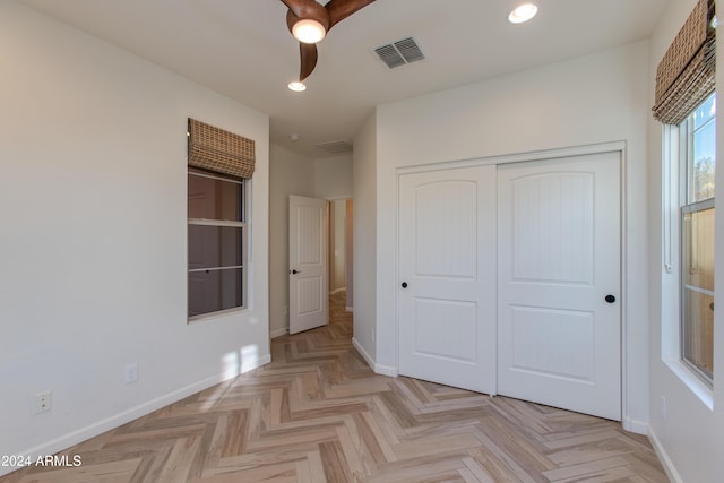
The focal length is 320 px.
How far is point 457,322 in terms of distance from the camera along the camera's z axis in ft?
9.35

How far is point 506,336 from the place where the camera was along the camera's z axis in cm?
267

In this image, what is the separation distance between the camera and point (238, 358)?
312 cm

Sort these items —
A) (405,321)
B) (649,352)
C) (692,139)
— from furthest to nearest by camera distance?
(405,321), (649,352), (692,139)

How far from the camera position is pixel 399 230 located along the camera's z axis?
3.09m

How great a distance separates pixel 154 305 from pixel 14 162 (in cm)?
121

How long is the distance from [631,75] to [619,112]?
25cm

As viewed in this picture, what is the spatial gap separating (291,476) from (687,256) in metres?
2.54

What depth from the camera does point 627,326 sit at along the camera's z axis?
2.22 meters

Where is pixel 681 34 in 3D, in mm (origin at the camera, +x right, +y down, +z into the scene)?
(1554, -1007, 1563)

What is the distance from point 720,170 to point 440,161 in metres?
1.79

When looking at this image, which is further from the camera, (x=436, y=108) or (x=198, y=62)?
(x=436, y=108)

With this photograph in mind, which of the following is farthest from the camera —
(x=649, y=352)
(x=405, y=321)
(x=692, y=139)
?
(x=405, y=321)

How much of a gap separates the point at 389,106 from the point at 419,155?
58 cm

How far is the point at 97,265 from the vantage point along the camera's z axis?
7.09 ft

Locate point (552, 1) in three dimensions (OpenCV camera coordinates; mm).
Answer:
(1072, -1348, 1808)

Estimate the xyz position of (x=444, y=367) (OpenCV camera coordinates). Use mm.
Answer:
(742, 1137, 2910)

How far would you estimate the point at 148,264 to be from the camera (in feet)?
7.99

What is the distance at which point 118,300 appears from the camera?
7.43 ft

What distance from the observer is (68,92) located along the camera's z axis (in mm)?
2041

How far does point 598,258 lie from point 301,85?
2706mm

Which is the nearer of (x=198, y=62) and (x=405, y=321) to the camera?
(x=198, y=62)

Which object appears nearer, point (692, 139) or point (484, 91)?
point (692, 139)
